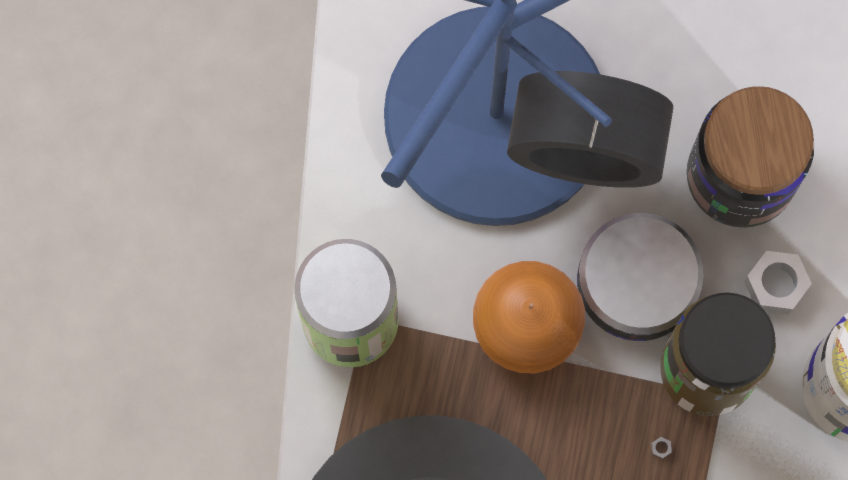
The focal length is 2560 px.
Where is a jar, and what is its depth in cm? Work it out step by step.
Location: (718, 354)
Opposite edges: (677, 323), (757, 384)
Apparent span = √((757 − 677)² + (384 − 323)²) = 101 px
Physical span ≈ 6.6 cm
Distance = focal length × physical span / apparent span = 2560 × 6.6 / 101 = 167.3 cm
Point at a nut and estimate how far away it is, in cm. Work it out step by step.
Location: (786, 265)
Opposite edges: (756, 264), (801, 297)
Apparent span = √((801 − 756)² + (297 − 264)²) = 56 px
Physical span ≈ 3.8 cm
Distance = focal length × physical span / apparent span = 2560 × 3.8 / 56 = 173.7 cm
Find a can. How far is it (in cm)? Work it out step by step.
Location: (639, 276)
Opposite edges: (599, 325), (678, 226)
Apparent span = √((678 − 599)² + (325 − 226)²) = 127 px
Physical span ≈ 8.7 cm
Distance = focal length × physical span / apparent span = 2560 × 8.7 / 127 = 175.4 cm
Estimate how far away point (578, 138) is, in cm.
164.4
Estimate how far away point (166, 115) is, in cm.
248.0
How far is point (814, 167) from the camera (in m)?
1.80
